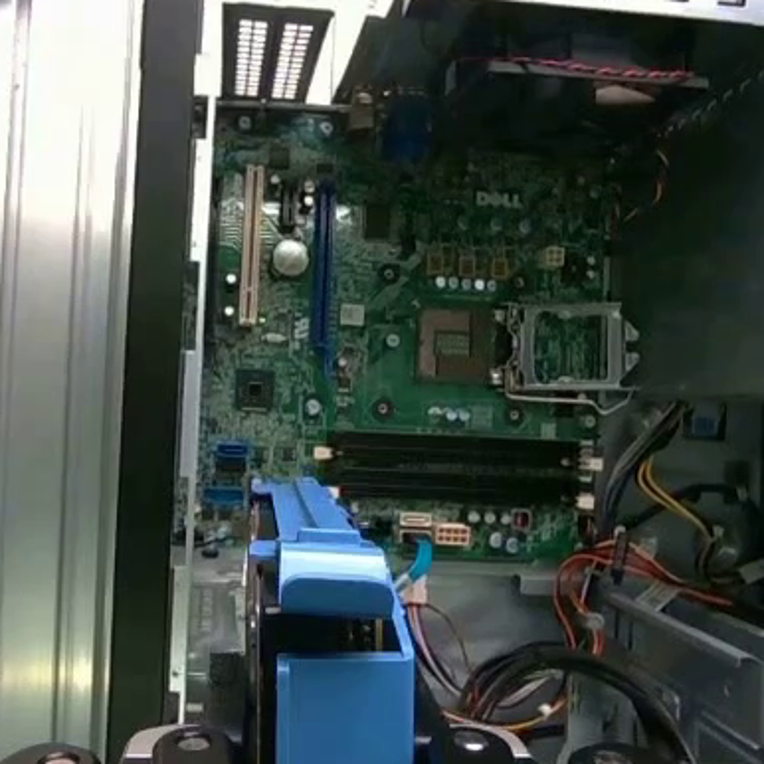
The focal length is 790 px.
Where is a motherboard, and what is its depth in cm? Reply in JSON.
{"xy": [398, 299], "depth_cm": 43.9}
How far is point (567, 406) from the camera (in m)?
0.441
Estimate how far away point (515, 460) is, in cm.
43.6
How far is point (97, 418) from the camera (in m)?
0.444
